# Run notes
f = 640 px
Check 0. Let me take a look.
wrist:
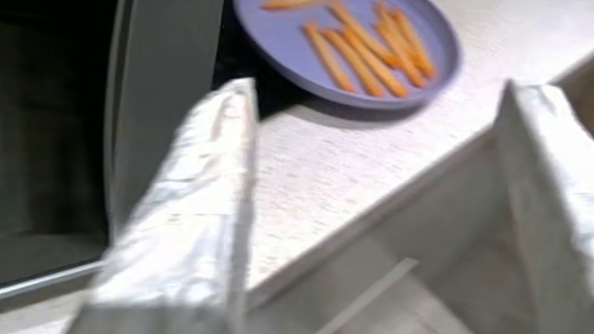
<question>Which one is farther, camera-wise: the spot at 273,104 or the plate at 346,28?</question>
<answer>The plate at 346,28</answer>
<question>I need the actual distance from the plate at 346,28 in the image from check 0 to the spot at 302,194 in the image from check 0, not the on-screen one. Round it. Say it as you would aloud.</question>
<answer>Seven inches</answer>
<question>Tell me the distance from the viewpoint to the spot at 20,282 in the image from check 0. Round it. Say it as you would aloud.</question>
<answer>Thirteen inches</answer>
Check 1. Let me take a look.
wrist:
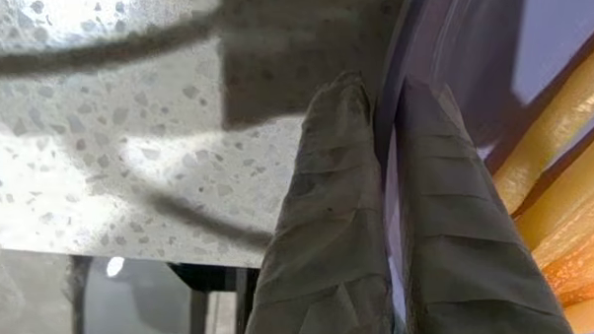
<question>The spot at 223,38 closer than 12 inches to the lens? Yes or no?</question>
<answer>Yes</answer>
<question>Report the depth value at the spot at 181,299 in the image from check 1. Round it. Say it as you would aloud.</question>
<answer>Thirty-six inches</answer>
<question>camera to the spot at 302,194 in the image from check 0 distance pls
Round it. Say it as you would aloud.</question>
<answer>Seventeen inches</answer>
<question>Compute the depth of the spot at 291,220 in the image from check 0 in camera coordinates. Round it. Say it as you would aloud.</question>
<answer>Sixteen inches</answer>
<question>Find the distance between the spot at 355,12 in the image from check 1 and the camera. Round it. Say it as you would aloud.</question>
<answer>Six inches</answer>
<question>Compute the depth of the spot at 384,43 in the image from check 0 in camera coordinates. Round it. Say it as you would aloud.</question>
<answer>Twenty-one inches</answer>
